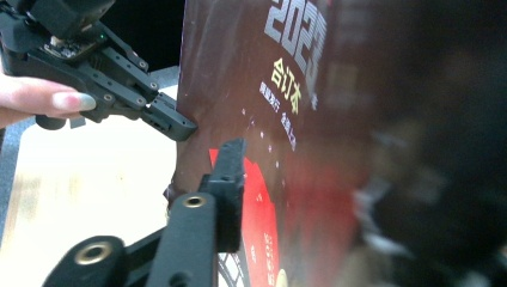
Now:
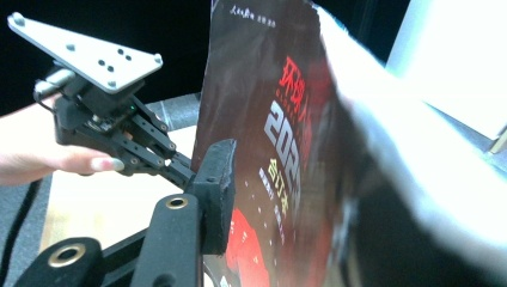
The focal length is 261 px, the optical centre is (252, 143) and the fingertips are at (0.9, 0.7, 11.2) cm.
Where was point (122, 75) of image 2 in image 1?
out of view
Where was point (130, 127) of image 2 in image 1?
[102, 60]
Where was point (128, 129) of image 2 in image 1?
[99, 64]
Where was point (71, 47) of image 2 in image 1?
out of view
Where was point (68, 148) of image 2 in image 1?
[20, 80]
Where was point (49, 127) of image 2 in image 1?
out of view
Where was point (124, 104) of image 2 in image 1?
[91, 30]
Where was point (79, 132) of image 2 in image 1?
[32, 56]
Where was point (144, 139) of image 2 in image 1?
[119, 76]
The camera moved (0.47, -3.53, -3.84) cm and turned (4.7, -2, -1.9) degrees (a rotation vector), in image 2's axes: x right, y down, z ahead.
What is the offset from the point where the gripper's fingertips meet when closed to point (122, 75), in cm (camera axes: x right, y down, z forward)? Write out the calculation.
Match in image 1: out of view, so can't triangulate
Estimated depth ≈ 18.4 cm
Right of the camera = (x - centre x) × depth / focal length = (122 - 252) × 18.4 / 261 = -9.2 cm
Down from the camera = (y - centre y) × depth / focal length = (75 - 143) × 18.4 / 261 = -4.8 cm
Offset = (right, down, depth) - fingertips = (-9.2, -4.8, 18.4) - (0.9, 0.7, 11.2) = (-10.1, -5.5, 7.2) cm
Between the fingers? no
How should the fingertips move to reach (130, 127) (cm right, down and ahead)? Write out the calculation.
Match in image 1: (102, 60)
Lens distortion: small
Without the rotation = (102, 60) rotated by (-4.7, 2, 1.9) degrees = (119, 80)
Disparity in y = 80 - 127 = -47 px
Pixels from centre = 80 - 143 = -63 px
Depth = (focal length × move down - pixels from centre × move ahead) / disparity = (261 × (-3.53) - (-63) × (-3.84)) / (-47) = (-921.33 - 241.92) / (-47) = -1163.25 / (-47) = 24.8 cm
Right of the camera = (x - centre x) × depth / focal length = (130 - 252) × 24.8 / 261 = -11.6 cm
Down from the camera = (y - centre y) × depth / focal length = (127 - 143) × 24.8 / 261 = -1.5 cm
Offset = (right, down, depth) - fingertips = (-11.6, -1.5, 24.8) - (0.9, 0.7, 11.2) = (-12.5, -2.2, 13.6) cm
Between the fingers? no
